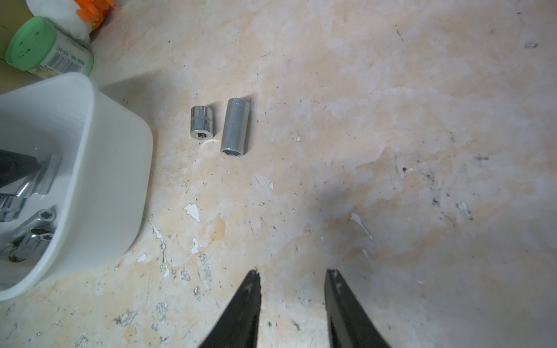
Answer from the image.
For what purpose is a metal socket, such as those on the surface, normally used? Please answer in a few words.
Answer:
Turning nuts and bolts.
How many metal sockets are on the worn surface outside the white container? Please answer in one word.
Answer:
Two
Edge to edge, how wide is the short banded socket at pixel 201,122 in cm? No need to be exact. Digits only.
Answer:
2
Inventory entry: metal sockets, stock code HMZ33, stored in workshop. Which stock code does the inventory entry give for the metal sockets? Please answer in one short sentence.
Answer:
The stock code is HMZ33.
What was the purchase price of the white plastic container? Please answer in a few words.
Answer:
The photo cannot show that.
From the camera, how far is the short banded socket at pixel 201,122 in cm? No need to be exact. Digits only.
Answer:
18
